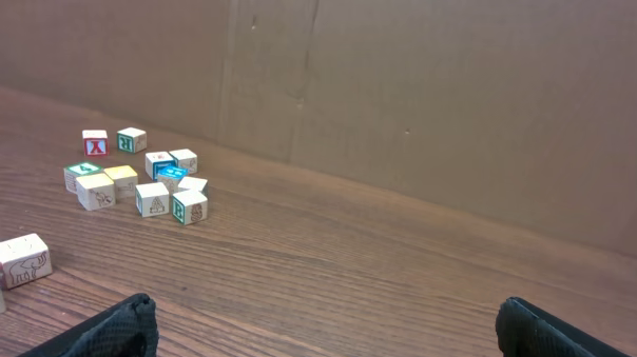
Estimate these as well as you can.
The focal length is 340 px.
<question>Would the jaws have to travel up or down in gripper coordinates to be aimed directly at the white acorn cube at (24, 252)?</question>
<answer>down</answer>
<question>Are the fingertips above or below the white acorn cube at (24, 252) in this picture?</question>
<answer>below</answer>
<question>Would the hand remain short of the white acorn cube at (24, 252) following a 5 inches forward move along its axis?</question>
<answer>yep</answer>
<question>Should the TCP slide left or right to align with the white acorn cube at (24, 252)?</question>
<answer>left</answer>
